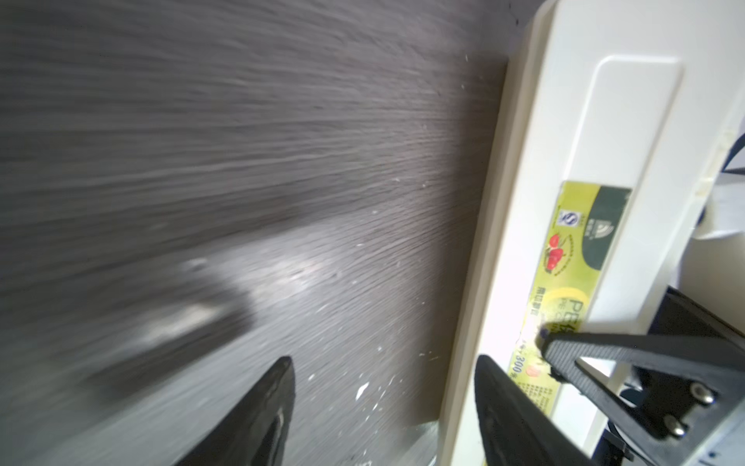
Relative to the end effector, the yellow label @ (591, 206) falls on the right.
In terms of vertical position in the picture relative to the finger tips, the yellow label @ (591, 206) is further up.
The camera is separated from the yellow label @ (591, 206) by 5 inches.
